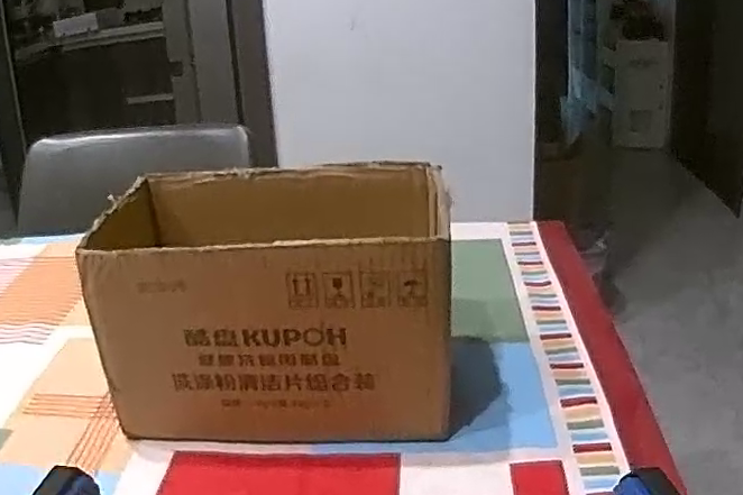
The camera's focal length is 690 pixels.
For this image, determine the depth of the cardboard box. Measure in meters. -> ~0.410 m
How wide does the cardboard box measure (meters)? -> ~0.227 m
